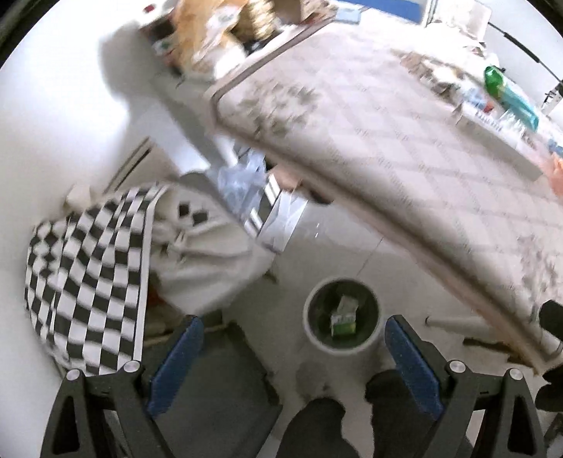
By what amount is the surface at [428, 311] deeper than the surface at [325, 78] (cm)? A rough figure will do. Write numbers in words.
forty-five centimetres
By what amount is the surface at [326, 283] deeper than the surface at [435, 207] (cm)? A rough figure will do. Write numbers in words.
forty-one centimetres
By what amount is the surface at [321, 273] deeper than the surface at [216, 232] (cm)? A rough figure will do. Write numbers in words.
thirty-eight centimetres
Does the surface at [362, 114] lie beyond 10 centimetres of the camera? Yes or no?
yes
